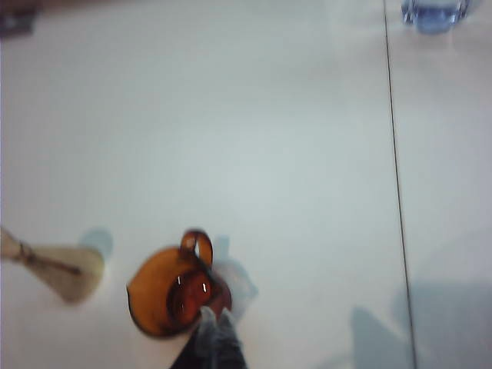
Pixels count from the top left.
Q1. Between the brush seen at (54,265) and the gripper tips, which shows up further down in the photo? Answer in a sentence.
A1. In the photo, the gripper tips appear further down.

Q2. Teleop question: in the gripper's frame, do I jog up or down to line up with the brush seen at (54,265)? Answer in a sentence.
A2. The gripper should go down.

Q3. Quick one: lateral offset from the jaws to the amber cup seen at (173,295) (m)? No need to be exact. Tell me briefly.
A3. 0.06 metres left, approximately.

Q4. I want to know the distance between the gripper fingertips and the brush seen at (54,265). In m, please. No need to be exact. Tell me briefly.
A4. Roughly 0.25 metres.

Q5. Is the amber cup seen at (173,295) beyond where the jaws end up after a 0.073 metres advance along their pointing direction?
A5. Yes

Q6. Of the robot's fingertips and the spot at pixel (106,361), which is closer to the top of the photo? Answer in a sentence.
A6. The robot's fingertips are nearer the top of the photo than the spot at pixel (106,361).

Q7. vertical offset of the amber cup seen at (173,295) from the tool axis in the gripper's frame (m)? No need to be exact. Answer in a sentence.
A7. You'd move 0.14 metres down.

